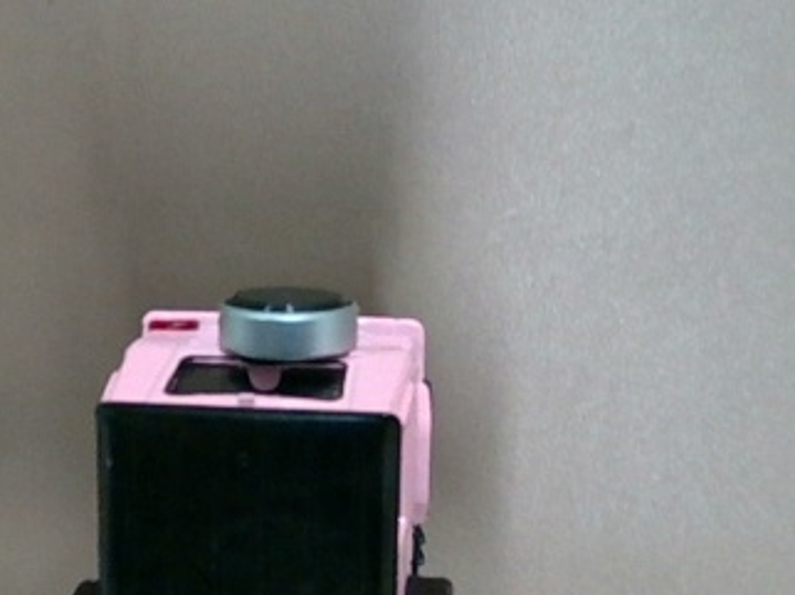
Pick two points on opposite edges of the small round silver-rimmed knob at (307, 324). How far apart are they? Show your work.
Actual size ≈ 2.0 cm
Endpoints: (220, 324), (356, 324)
Apparent size = 356 - 220 = 136 px
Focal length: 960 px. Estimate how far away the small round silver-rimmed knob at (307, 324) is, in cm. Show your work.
Depth = focal length * actual size / apparent size = 960 * 2.0 / 136 = 14.1 cm
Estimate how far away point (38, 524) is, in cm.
21.1
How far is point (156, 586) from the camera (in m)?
0.13
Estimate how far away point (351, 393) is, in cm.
12.8
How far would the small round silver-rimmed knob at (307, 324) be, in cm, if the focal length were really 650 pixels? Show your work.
Depth = focal length * actual size / apparent size = 650 * 2.0 / 136 = 9.6 cm
